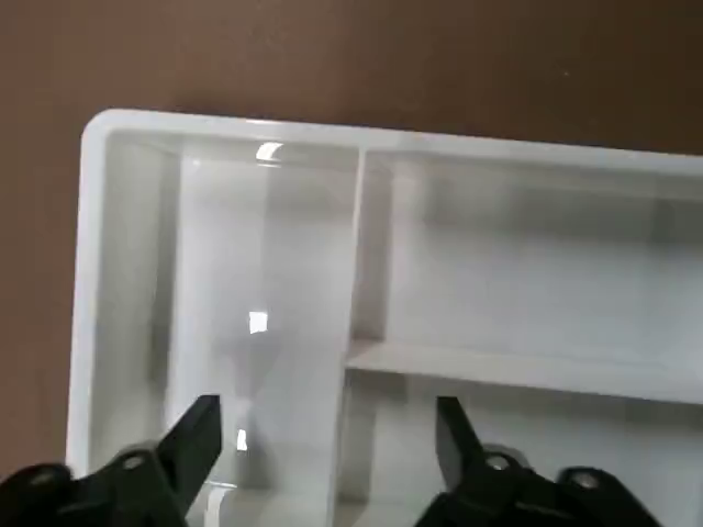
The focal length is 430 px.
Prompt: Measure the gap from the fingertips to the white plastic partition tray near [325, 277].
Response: About 0.048 m straight-line.

